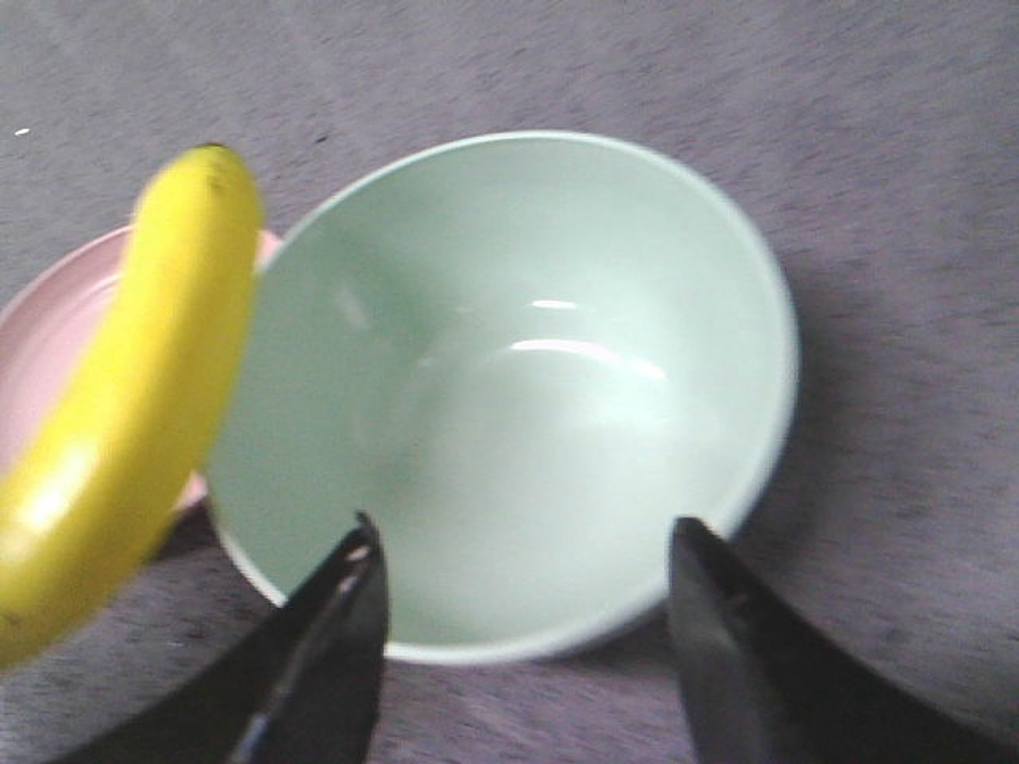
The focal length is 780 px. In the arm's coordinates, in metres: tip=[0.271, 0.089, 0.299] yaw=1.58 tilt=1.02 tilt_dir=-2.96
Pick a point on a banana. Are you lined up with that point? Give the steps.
Banana: pixel (126, 397)
Going straight down, the gripper lands: below the image
Offset right in the image ~ -0.110 m
Offset up in the image ~ 0.072 m
Image right, in the arm's axes = (cos(yaw), sin(yaw)) = (cos(1.58), sin(1.58)) = (-0.009, 1.000)
Image up, in the arm's axes = (-sin(yaw), cos(yaw)) = (-1.000, -0.009)
Move = offset right * image right + offset up * image up = -0.110 * (-0.009, 1.000) + 0.072 * (-1.000, -0.009) = (-0.071, -0.111) m
Goal = tip + move = (0.271, 0.089) + (-0.071, -0.111) = (0.200, -0.022) m
Distance to move = sqrt((-0.071)**2 + (-0.111)**2) = 0.132 m
Lined up (within 0.02 m)? 0.132 >= 0.02, so no
